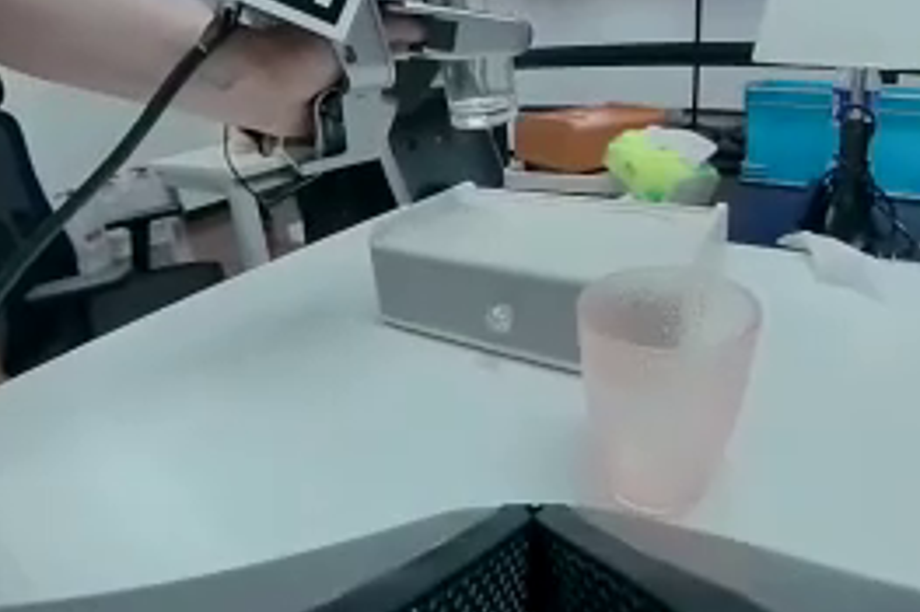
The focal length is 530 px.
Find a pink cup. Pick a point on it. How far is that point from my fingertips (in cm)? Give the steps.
Where the fingertips would meet: at (501, 501), depth ≈ 10.7 cm
Pink cup: at (683, 326), depth ≈ 25.7 cm
Ahead = object depth - fingertip depth = 25.7 - 10.7 = 15.0 cm
Right of the fingertips ≈ 8.1 cm
Down from the fingertips ≈ -1.6 cm
Total distance = √(ahead² + right² + down²) = √(15.0² + 8.1² + (-1.6)²) = 17.1 cm
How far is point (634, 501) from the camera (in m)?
0.236
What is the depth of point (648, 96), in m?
4.561
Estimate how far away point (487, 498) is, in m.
0.249
